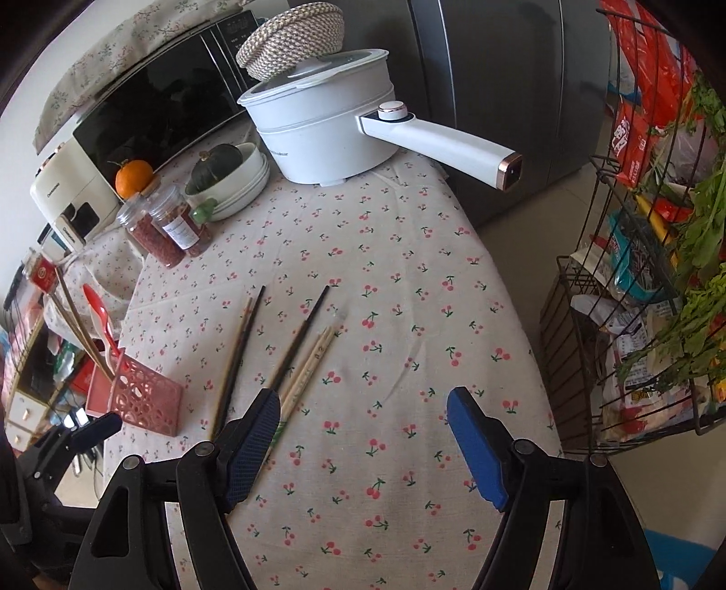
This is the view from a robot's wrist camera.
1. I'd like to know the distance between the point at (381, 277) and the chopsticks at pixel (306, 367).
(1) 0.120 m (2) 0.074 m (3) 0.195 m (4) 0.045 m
1
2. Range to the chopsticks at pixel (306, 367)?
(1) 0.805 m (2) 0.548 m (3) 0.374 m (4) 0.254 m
4
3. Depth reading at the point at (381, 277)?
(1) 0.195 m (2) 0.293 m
2
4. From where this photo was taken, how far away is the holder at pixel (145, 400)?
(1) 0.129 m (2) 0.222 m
2
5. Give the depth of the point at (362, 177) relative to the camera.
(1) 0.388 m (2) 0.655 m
1
